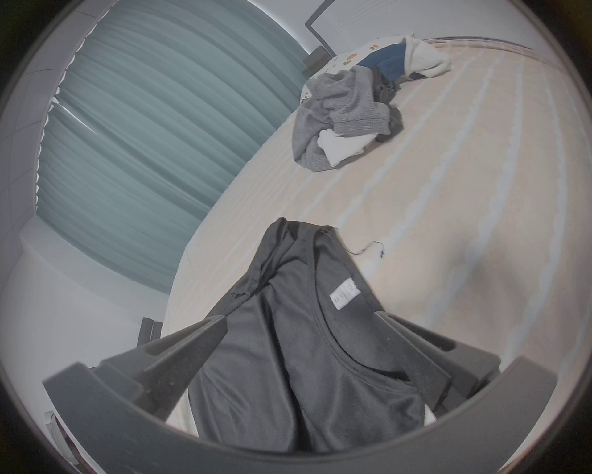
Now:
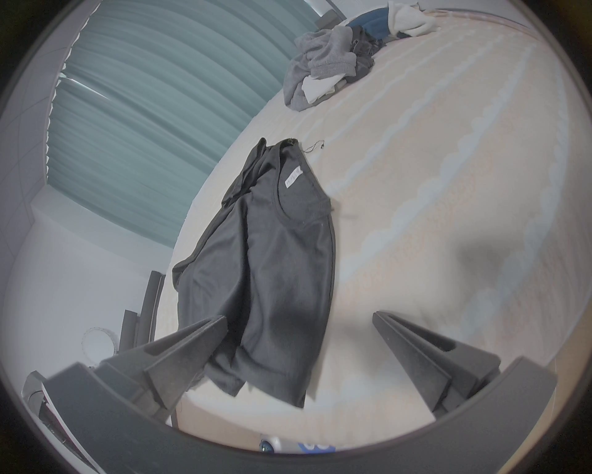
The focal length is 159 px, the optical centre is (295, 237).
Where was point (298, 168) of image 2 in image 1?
[350, 281]
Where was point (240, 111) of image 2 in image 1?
[232, 154]
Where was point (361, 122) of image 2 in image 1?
[427, 221]
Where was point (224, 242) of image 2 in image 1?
[245, 350]
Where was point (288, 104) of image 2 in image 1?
[297, 159]
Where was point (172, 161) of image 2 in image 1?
[164, 206]
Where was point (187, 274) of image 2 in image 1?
hidden
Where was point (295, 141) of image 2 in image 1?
[331, 229]
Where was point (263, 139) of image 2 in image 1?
[282, 218]
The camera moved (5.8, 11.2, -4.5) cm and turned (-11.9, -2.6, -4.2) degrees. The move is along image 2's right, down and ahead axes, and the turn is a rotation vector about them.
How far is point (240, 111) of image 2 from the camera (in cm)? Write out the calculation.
In image 1: (232, 154)
Lens distortion: too large to triangulate
Depth by eye ≈ 114.9 cm
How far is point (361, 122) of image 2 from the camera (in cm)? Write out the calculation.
In image 1: (427, 221)
Lens distortion: too large to triangulate
Depth by eye ≈ 16.6 cm
